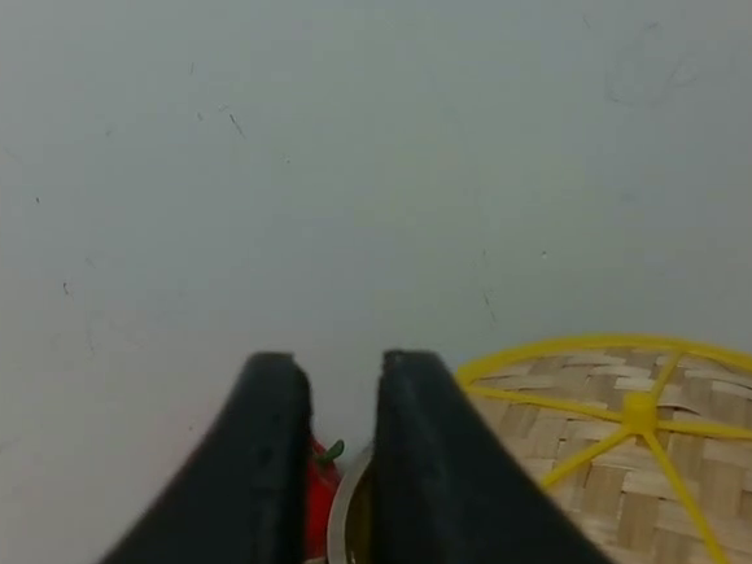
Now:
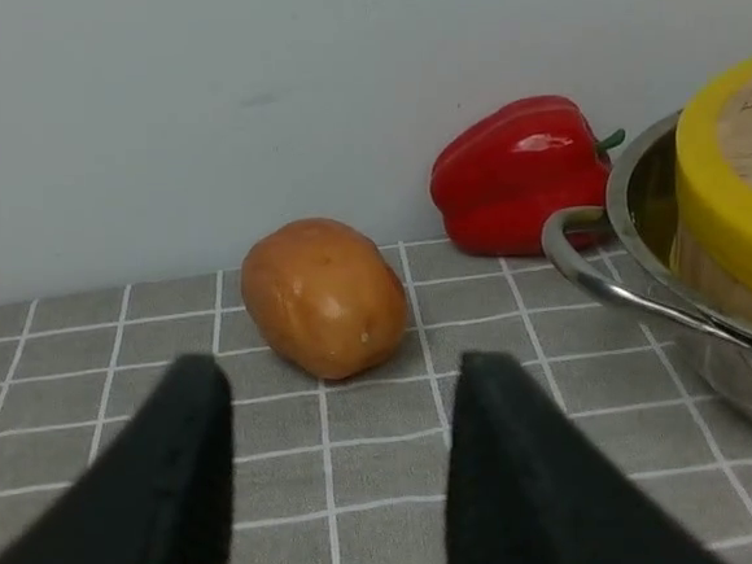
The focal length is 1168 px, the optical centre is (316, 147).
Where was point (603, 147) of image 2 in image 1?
[323, 462]
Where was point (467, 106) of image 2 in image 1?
[194, 428]
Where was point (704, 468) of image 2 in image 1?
out of view
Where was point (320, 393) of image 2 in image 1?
out of view
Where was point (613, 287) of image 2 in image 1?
out of view
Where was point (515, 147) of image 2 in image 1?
hidden
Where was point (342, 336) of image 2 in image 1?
out of view
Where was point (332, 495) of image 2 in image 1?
out of view
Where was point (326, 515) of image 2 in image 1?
out of view
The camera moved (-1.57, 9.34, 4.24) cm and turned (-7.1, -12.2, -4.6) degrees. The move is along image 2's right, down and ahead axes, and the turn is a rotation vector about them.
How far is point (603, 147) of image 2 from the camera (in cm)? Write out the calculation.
Same point in image 1: (323, 462)
Lens distortion: small
Without the rotation = (323, 462) rotated by (7.1, 12.2, 4.6) degrees = (553, 325)
Disparity in y = 325 - 147 = 178 px
Pixels from centre = 325 - 147 = 178 px
Depth = (focal length * move down - pixels from centre * move ahead) / disparity = (1168 * 9.34 - 178 * 4.24) / 178 = (10909.12 - 754.72) / 178 = 10154.4 / 178 = 57.0 cm
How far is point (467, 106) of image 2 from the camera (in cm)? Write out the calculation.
Same point in image 1: (194, 428)
Lens distortion: small
Without the rotation = (194, 428) rotated by (7.1, 12.2, 4.6) degrees = (428, 277)
Disparity in y = 277 - 106 = 171 px
Pixels from centre = 277 - 147 = 130 px
Depth = (focal length * move down - pixels from centre * move ahead) / disparity = (1168 * 9.34 - 130 * 4.24) / 171 = (10909.12 - 551.2) / 171 = 10357.92 / 171 = 60.6 cm
